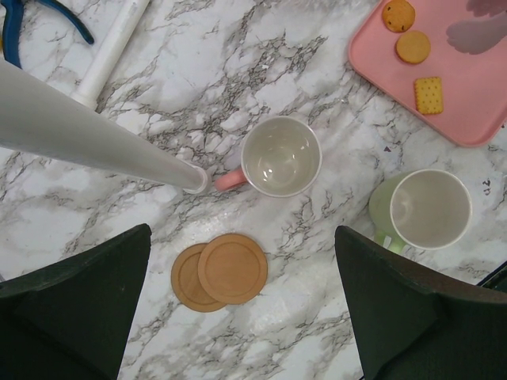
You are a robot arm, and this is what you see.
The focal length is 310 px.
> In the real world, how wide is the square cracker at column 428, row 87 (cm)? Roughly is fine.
~3 cm
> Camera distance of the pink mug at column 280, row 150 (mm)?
~399 mm
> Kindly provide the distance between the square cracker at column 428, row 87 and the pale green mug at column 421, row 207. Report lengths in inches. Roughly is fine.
~6 in
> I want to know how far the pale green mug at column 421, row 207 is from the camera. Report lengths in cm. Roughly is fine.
~38 cm
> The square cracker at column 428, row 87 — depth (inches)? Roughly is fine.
~16 in
